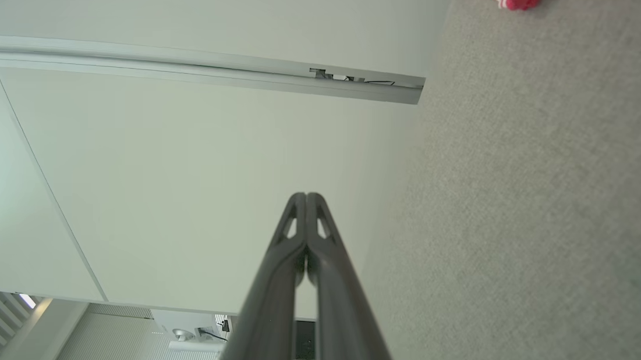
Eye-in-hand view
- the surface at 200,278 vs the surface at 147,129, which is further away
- The surface at 200,278
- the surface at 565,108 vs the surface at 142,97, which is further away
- The surface at 142,97
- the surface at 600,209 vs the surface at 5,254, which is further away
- The surface at 5,254
